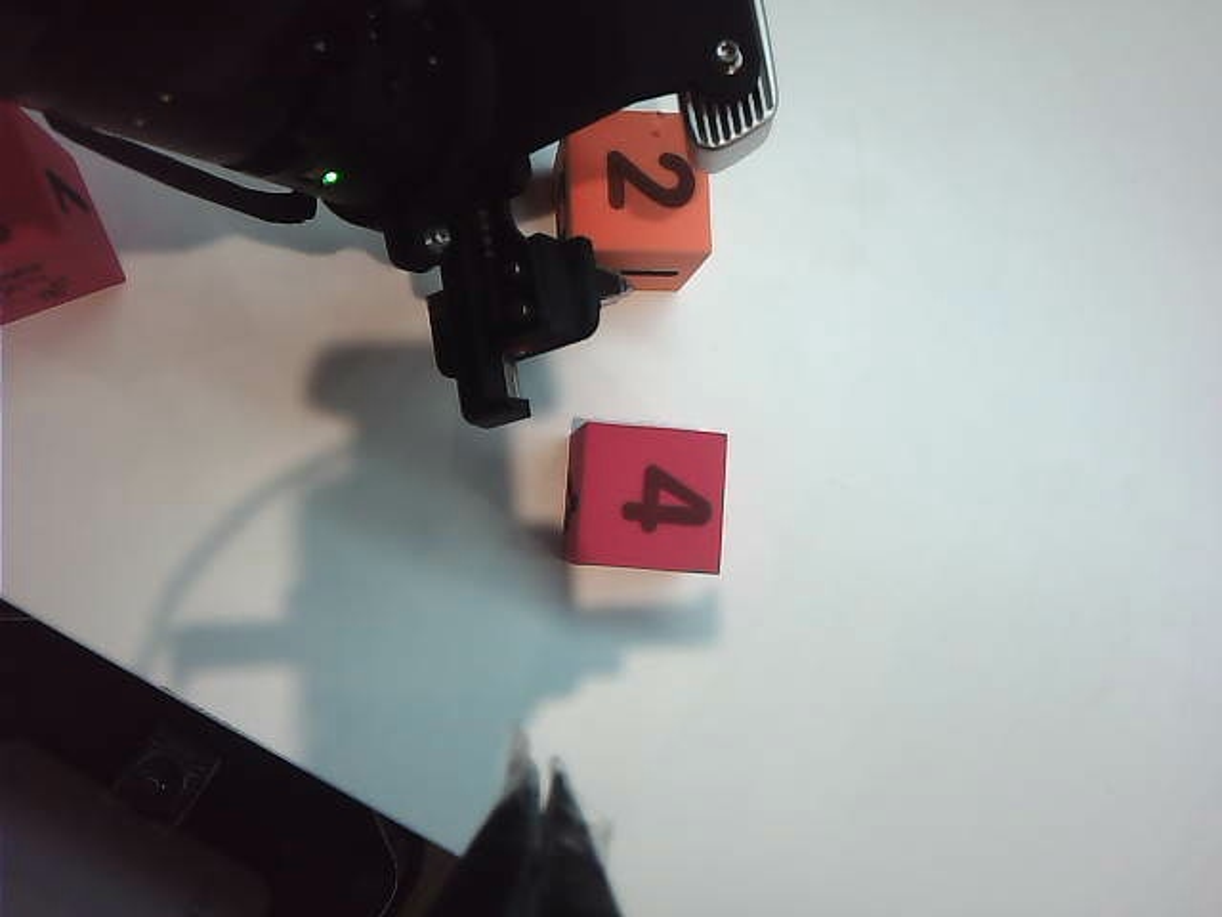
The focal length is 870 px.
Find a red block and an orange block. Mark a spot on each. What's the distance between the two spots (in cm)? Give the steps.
Red block: pixel (646, 486), depth: about 30.0 cm
Orange block: pixel (634, 195), depth: about 30.6 cm
Difference across the image: about 10.2 cm
Depth difference = 30.6 - 30.0 = 0.6 cm
Straight-line distance = sqrt(difference across the image^2 + depth difference^2) = sqrt(10.2^2 + 0.6^2) = 10.2 cm
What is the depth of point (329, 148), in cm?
19.4
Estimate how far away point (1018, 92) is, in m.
0.396
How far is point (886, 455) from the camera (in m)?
0.370
